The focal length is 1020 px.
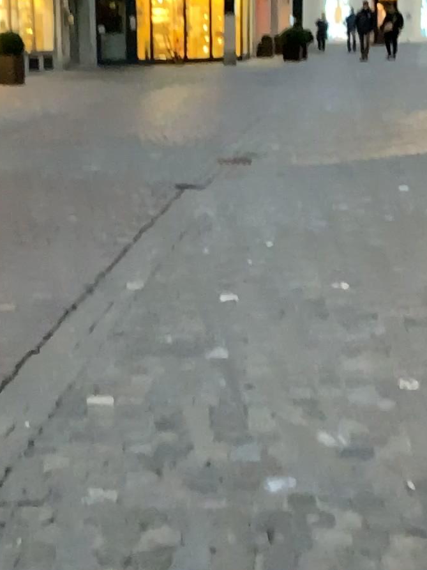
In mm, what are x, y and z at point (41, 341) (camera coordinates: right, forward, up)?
(-667, 3962, -218)

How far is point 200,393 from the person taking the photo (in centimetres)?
345

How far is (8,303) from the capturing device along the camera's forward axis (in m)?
4.34

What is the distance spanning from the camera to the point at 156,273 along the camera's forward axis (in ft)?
15.4

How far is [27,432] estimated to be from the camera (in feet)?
10.4

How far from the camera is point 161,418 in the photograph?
326cm

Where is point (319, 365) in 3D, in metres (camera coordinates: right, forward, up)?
(0.38, 3.68, -0.28)

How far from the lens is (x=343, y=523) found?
2.59 m

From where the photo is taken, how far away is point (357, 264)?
4.75 metres

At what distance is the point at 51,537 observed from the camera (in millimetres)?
2552

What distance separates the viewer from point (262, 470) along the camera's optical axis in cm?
288
